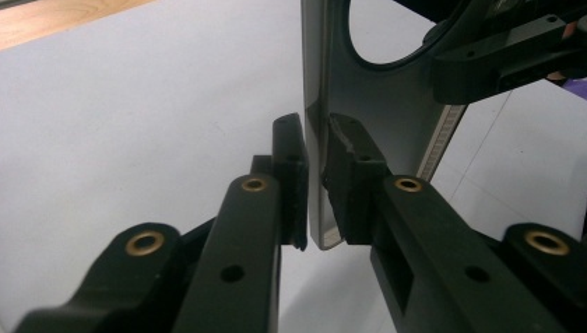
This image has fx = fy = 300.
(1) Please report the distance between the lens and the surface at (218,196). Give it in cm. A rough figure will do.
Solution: Roughly 23 centimetres.
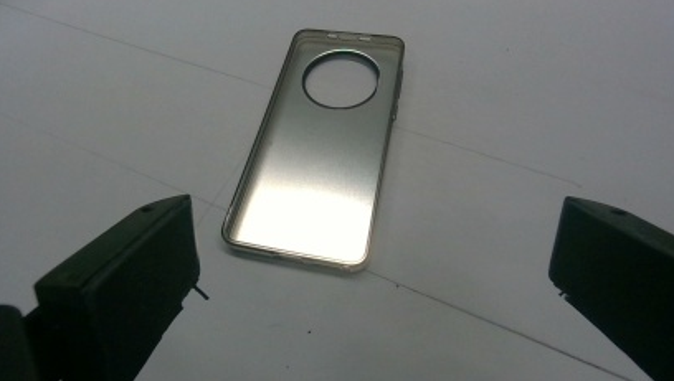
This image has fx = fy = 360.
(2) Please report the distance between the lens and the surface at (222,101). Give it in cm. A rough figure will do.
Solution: Roughly 25 centimetres.
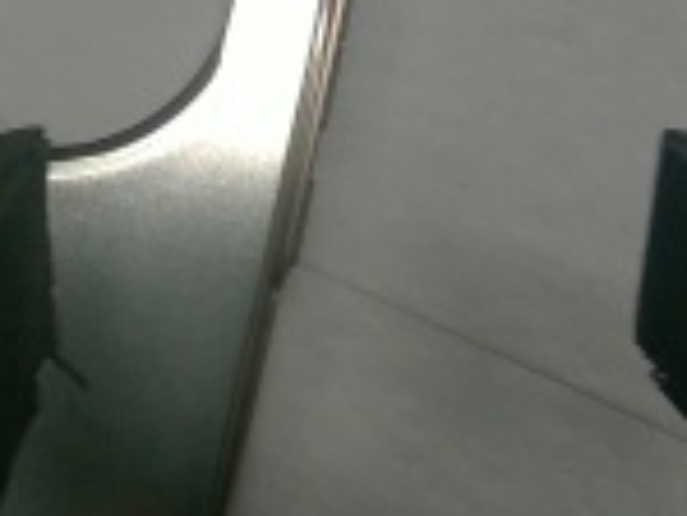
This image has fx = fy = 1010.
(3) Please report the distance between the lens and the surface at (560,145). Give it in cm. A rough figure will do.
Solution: Roughly 14 centimetres.
